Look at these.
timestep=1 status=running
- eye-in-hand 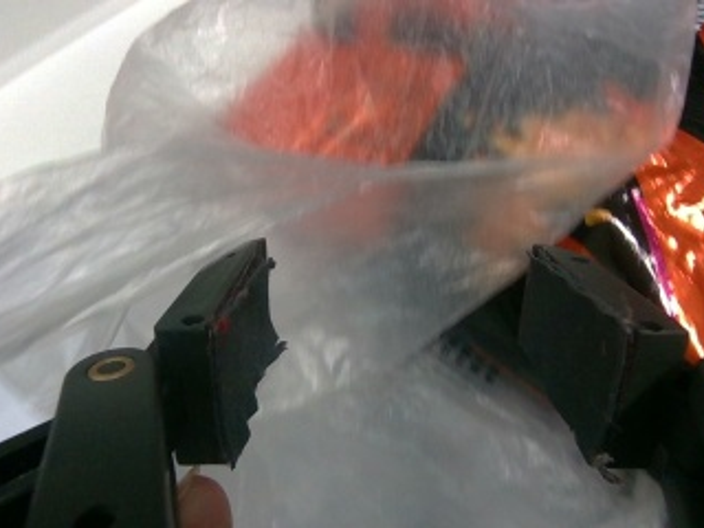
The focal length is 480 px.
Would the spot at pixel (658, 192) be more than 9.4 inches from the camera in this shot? Nope
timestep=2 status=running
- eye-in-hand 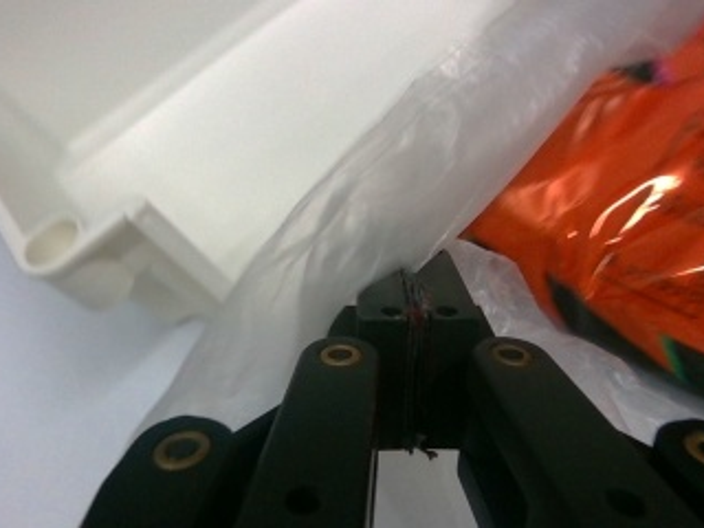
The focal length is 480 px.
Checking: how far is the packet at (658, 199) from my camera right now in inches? Roughly 5.0 inches
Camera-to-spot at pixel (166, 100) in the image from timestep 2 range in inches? Roughly 11.4 inches
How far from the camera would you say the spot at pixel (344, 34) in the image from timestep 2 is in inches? Roughly 11.2 inches
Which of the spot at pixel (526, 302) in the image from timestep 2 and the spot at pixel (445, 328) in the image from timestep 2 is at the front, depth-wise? The spot at pixel (445, 328) in the image from timestep 2
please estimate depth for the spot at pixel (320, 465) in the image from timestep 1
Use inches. Roughly 6.0 inches
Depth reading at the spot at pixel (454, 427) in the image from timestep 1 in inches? Roughly 6.0 inches
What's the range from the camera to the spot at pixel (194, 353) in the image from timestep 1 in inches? Roughly 2.8 inches
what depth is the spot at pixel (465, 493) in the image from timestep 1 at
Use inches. Roughly 5.7 inches
